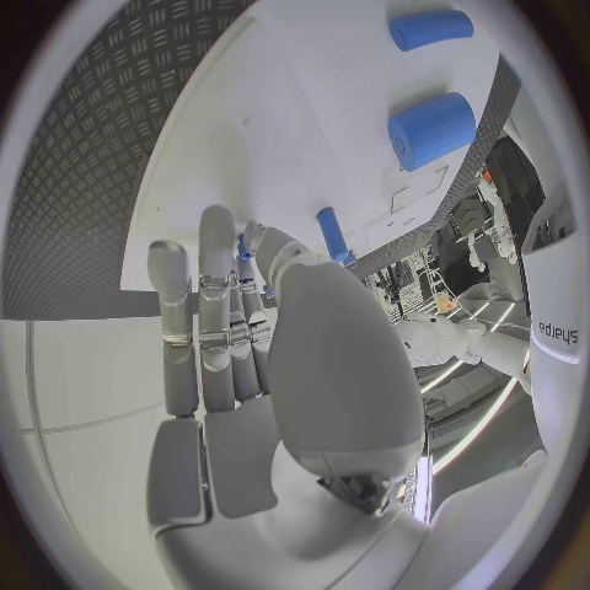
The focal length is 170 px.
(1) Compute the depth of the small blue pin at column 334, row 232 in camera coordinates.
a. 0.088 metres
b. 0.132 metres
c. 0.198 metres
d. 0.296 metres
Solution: b
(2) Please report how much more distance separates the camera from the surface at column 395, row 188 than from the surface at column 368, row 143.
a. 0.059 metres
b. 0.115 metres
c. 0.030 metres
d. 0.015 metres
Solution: c
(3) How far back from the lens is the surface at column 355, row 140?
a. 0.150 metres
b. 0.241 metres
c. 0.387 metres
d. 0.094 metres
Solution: d
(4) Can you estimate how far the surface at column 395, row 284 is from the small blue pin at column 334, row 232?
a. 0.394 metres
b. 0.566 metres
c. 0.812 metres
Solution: c
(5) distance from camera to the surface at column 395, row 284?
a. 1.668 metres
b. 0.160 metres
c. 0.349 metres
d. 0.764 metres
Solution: d
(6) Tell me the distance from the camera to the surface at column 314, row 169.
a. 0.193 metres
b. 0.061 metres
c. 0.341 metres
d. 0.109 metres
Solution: d
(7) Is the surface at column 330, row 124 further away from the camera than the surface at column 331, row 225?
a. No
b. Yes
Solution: a
